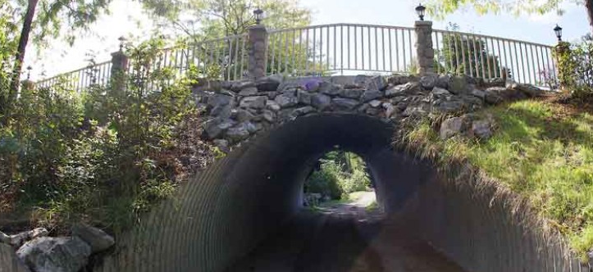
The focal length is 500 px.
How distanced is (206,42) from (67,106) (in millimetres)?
3411

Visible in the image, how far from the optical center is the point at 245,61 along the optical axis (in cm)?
1142

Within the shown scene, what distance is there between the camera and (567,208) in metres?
6.39

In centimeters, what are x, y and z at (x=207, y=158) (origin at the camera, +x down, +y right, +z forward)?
(38, -150, 864)

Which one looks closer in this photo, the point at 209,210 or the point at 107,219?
the point at 107,219

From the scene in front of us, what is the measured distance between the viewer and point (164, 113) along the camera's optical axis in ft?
26.2

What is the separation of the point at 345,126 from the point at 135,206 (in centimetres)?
639

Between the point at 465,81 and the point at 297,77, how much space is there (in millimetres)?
3618

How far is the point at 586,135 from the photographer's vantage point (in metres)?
8.38

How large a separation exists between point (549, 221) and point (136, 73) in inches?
248

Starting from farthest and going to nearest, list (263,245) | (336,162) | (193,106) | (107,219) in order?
(336,162) > (263,245) > (193,106) > (107,219)

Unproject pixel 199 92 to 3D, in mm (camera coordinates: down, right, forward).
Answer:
(-911, -1987, 10552)

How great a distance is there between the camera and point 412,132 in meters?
9.49

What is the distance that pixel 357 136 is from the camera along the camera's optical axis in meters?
13.8

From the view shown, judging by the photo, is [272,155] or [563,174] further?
[272,155]

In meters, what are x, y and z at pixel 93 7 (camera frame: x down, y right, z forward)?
(-3.51, -5.53, 14.16)

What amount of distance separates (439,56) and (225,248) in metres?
6.43

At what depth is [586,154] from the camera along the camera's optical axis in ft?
25.1

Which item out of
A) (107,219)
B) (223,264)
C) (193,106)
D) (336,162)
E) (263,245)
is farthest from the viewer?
(336,162)

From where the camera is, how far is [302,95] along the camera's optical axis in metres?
10.3

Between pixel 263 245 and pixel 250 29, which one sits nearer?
pixel 250 29

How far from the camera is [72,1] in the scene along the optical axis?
1420 centimetres

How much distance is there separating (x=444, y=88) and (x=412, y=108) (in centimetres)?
93
